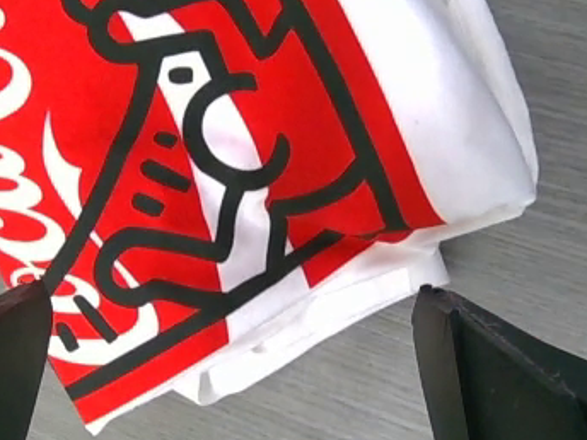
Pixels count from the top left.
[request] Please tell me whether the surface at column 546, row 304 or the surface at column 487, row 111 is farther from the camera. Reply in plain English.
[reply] That's the surface at column 546, row 304.
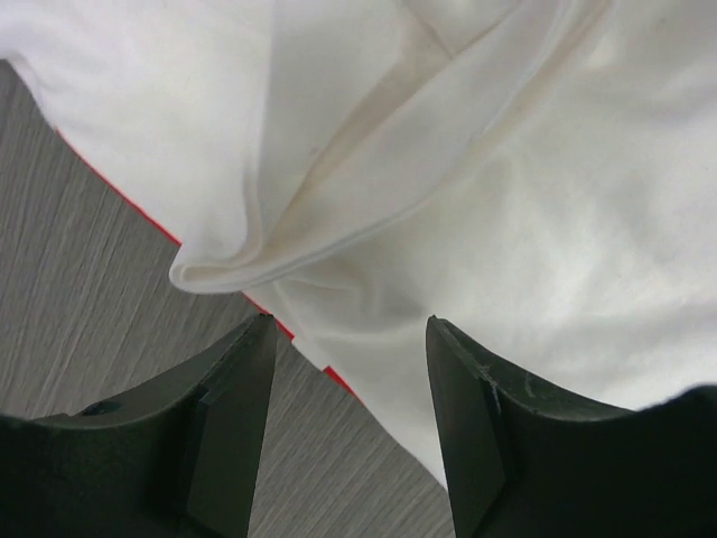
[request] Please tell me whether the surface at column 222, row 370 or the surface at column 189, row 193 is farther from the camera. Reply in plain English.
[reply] That's the surface at column 189, row 193.
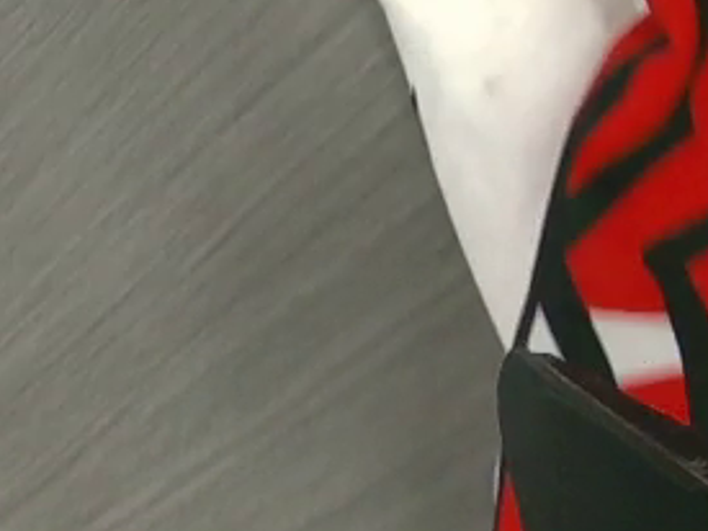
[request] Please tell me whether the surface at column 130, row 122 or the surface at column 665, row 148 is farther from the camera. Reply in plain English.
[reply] That's the surface at column 130, row 122.
